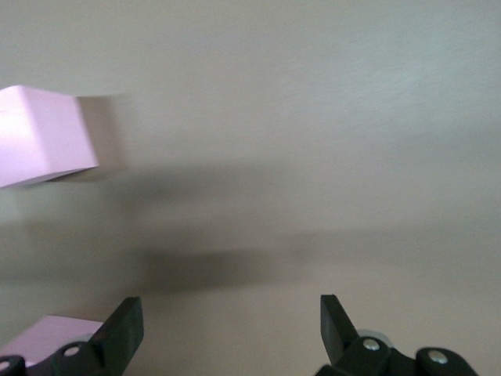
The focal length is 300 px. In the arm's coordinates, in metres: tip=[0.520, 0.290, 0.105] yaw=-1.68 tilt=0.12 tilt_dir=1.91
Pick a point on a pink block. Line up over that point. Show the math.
Pink block: pixel (45, 145)
Spot straight below the gripper: (252, 236)
Offset right in the picture ≈ -0.145 m
Offset up in the picture ≈ 0.083 m
Picture right, in the arm's axes = (cos(yaw), sin(yaw)) = (cos(-1.68), sin(-1.68)) = (-0.109, -0.994)
Picture up, in the arm's axes = (-sin(yaw), cos(yaw)) = (0.994, -0.109)
Move = offset right * picture right + offset up * picture up = -0.145 * (-0.109, -0.994) + 0.083 * (0.994, -0.109) = (0.098, 0.135) m
New position = tip + move = (0.520, 0.290) + (0.098, 0.135) = (0.618, 0.425) m
Length of the move = sqrt(0.098^2 + 0.135^2) = 0.167 m
Lined up before moving (within 0.02 m)? 0.167 >= 0.02, so no
